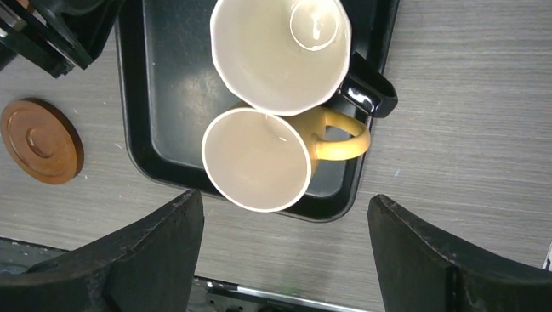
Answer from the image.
### What's the z-distance of the pale yellow mug at (256, 158) from the camera?
The z-distance from the camera to the pale yellow mug at (256, 158) is 30.7 centimetres.

### Say the depth of the black handle at (368, 89).
The distance from the camera to the black handle at (368, 89) is 21.6 centimetres.

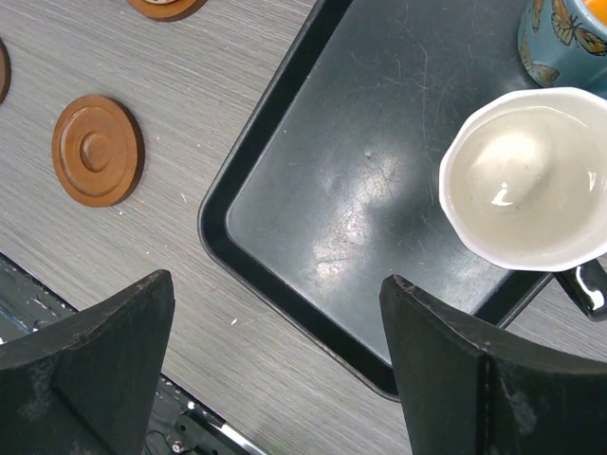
### What's the z-distance of the spot at (436, 150) from the camera?
The z-distance from the camera to the spot at (436, 150) is 30.7 centimetres.

### Say the depth of the cream cup at (544, 180).
The distance from the camera to the cream cup at (544, 180) is 27.5 centimetres.

